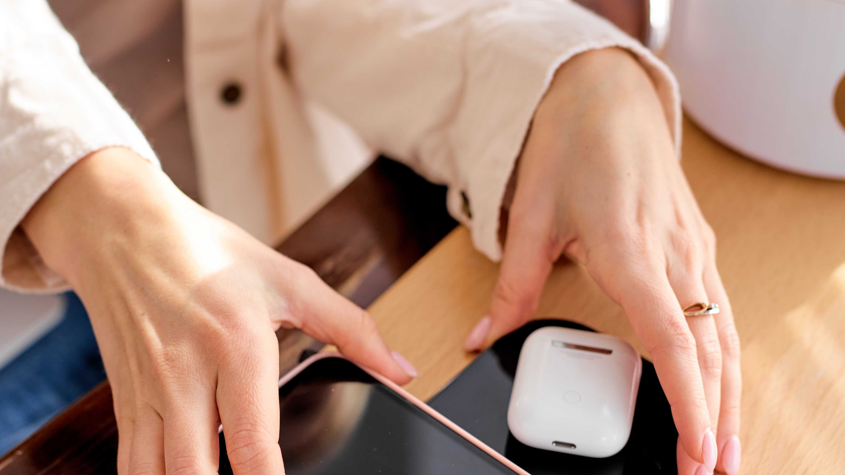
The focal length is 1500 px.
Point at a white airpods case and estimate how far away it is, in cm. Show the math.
Position in the image: (574, 392)
Opposite edges: (512, 433), (636, 352)
Span in the image = sqrt((636 - 512)^2 + (433 - 352)^2) = 148 px
Physical span ≈ 5.1 cm
Distance = focal length * physical span / span in the image = 1500 * 5.1 / 148 = 51.7 cm
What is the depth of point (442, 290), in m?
0.583
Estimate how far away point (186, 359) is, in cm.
51.4
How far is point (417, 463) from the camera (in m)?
0.500
